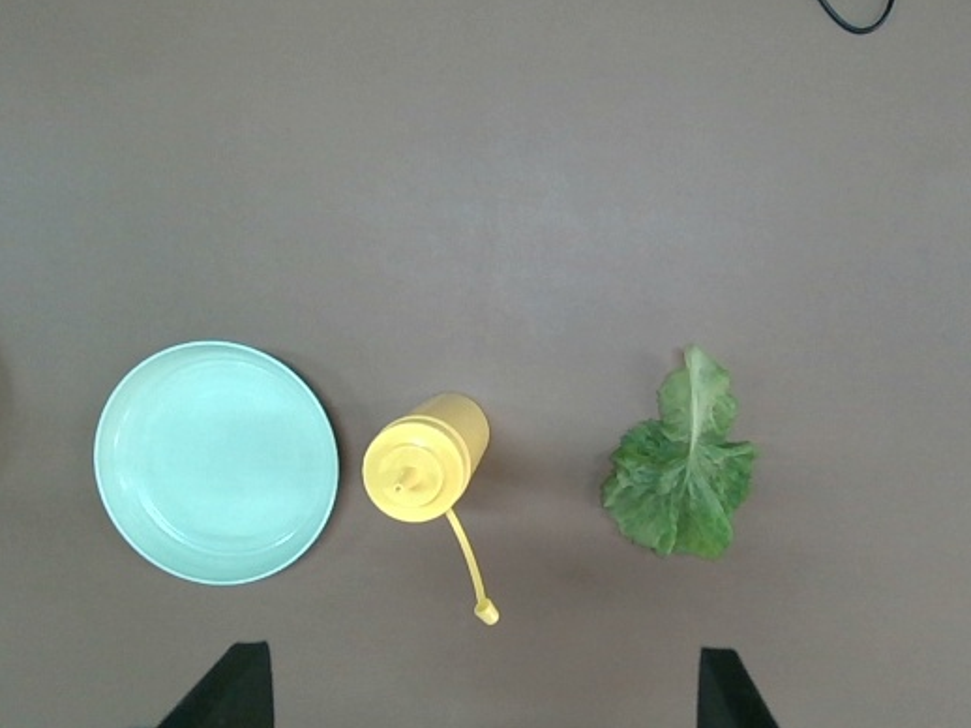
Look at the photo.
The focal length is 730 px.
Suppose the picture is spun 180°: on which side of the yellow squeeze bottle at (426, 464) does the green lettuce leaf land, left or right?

left

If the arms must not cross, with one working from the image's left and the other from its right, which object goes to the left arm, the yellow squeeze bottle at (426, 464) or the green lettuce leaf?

the yellow squeeze bottle

